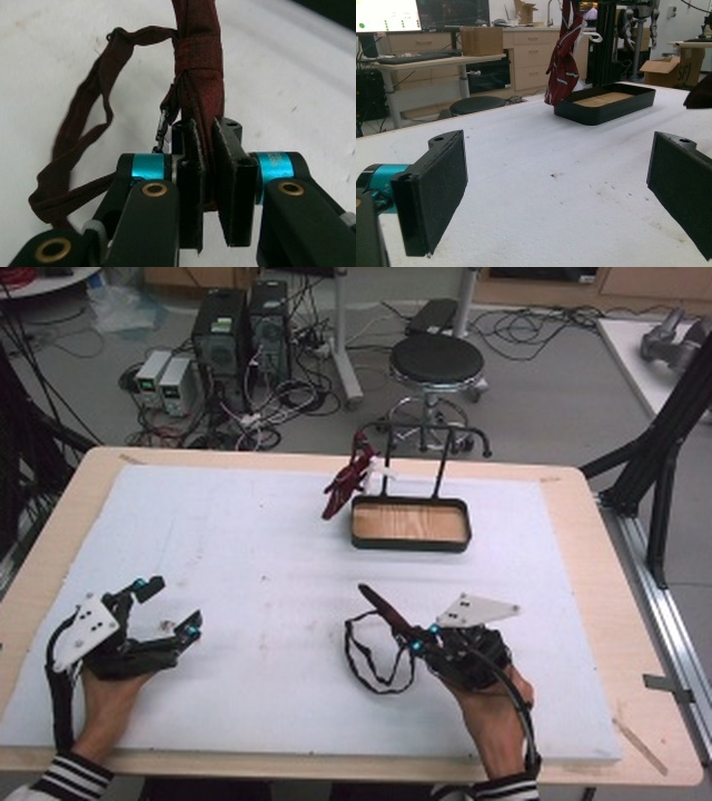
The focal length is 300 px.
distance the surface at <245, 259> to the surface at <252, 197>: 3 in
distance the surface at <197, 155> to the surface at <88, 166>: 4 in
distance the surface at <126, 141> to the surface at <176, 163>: 4 in
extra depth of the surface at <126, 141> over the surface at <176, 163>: 4 in
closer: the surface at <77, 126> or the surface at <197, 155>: the surface at <197, 155>
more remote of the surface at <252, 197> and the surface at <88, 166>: the surface at <88, 166>
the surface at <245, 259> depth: 6 in
